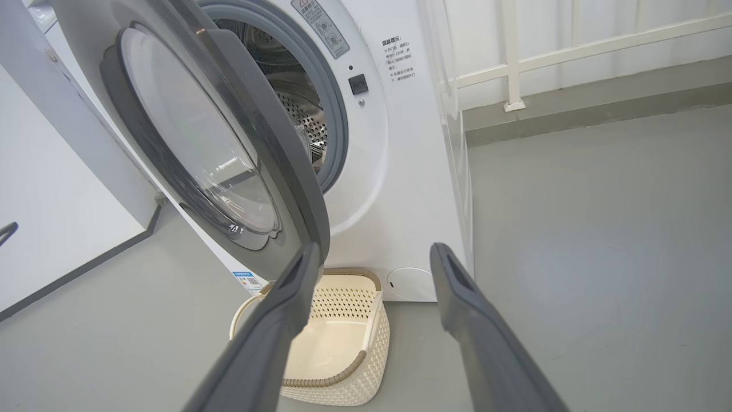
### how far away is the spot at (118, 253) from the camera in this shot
54.4 inches.

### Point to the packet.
Not in this picture.

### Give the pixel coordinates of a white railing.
(512, 56)

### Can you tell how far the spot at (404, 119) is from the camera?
13.8 inches.

